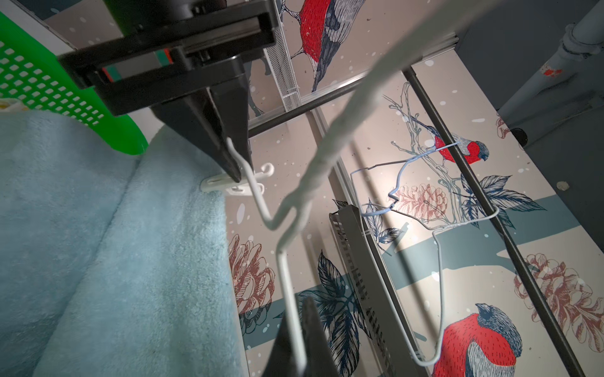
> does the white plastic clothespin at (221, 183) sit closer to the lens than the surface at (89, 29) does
Yep.
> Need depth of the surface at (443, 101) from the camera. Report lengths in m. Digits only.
0.709
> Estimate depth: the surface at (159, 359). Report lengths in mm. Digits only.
124
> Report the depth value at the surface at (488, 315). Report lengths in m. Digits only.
0.534
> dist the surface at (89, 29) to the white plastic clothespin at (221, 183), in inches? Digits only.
20.0
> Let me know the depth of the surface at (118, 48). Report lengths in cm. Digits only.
9.2
